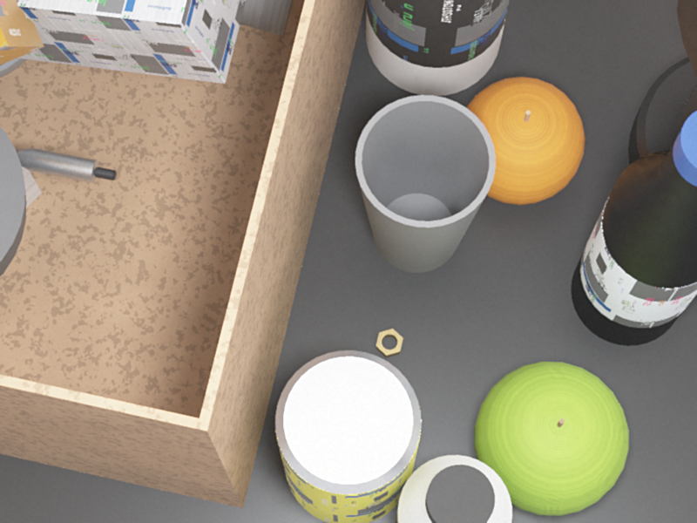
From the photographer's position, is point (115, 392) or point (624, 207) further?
point (115, 392)

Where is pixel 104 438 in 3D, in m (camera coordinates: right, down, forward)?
(-0.107, 0.078, 0.726)

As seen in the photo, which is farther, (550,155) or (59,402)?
(550,155)

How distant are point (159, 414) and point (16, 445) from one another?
0.196m

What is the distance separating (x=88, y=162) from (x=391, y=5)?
0.569ft

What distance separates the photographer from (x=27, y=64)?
921 mm

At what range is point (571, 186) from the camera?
0.903 m

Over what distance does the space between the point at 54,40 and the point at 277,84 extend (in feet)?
0.528

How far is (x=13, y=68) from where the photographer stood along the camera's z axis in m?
0.887

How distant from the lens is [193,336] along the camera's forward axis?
2.878 ft

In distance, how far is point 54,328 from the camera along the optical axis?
2.883ft

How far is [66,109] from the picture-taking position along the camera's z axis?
2.997 ft

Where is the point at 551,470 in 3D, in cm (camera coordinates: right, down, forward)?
(9.7, 10.0, 79.4)

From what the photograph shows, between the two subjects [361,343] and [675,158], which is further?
[361,343]

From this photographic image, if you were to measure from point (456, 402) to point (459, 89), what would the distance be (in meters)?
0.176

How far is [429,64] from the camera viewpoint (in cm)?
87.6

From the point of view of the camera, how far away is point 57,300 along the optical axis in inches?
34.76
